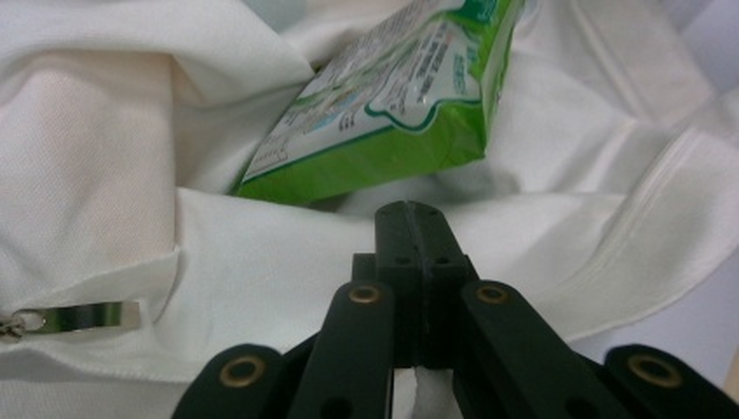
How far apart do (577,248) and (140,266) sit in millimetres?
145

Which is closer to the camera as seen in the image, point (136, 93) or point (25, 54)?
point (25, 54)

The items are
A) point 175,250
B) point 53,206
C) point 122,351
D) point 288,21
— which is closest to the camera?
point 122,351

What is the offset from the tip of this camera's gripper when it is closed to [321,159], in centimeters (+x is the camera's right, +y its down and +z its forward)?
(-2.7, -2.5, 2.1)

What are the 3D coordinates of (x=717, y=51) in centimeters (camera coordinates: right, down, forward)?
(29.6, -13.5, 32.1)

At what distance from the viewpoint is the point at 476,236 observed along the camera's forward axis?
122mm

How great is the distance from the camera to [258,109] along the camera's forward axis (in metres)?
0.196

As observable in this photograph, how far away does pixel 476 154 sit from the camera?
3.56 inches

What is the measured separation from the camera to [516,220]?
0.410 feet

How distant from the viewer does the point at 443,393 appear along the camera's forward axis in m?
0.082

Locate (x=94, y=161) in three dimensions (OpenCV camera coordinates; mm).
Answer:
(-92, -16, 125)

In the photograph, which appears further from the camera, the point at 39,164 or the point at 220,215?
the point at 220,215

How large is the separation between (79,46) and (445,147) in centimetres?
12.6

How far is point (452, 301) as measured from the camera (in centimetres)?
7.6

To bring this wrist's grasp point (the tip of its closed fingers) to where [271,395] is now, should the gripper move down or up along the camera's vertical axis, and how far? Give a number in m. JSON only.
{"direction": "down", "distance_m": 0.020}

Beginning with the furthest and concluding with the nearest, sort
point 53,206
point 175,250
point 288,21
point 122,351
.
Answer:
point 288,21 > point 175,250 > point 53,206 > point 122,351

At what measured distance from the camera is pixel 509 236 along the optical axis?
0.122 m

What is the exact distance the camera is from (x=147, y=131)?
144mm

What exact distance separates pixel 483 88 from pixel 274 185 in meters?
0.094

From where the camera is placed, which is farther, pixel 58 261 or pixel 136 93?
pixel 136 93

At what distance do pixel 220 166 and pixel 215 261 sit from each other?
6.3cm

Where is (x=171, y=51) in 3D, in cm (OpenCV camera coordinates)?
(-7.4, -5.9, 14.1)

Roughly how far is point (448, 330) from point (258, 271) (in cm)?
7.1

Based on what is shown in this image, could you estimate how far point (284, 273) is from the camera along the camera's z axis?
4.80 inches

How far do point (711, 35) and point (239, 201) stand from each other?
16.62 inches

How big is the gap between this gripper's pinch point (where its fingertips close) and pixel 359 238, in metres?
0.021

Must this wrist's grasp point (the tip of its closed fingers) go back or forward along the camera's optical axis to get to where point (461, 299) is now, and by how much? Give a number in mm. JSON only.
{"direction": "back", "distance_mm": 43}
